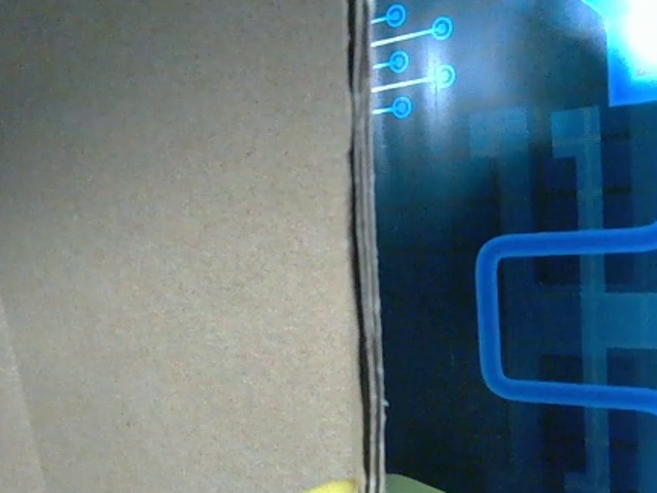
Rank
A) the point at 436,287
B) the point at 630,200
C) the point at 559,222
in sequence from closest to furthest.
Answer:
the point at 630,200
the point at 559,222
the point at 436,287

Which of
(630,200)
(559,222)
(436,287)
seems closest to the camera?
(630,200)

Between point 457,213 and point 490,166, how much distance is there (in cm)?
4.5

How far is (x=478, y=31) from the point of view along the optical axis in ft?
1.504

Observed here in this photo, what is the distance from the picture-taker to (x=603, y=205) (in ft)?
1.370

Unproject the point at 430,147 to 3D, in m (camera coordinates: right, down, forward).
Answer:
(0.083, -0.080, 0.486)

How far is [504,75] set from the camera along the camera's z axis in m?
0.450

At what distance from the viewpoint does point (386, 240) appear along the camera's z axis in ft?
1.685

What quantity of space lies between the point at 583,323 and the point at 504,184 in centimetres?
12.1

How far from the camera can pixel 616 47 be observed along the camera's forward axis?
1.336 feet

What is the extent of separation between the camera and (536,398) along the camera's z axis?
452 mm

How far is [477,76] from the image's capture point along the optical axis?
46.1 centimetres

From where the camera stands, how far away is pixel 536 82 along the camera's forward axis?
0.437 m

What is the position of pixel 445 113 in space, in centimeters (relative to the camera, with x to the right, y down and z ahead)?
(9.3, -10.6, 47.7)

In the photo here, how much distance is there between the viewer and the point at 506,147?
45.3 cm

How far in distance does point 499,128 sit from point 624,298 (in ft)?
0.513

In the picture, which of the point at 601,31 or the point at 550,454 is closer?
the point at 601,31

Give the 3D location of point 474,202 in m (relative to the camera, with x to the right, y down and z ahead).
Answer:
(0.116, -0.035, 0.469)

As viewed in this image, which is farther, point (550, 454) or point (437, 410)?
point (437, 410)

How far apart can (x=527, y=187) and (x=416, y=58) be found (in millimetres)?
139

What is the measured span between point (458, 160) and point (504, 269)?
0.094 m

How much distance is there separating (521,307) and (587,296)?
51mm
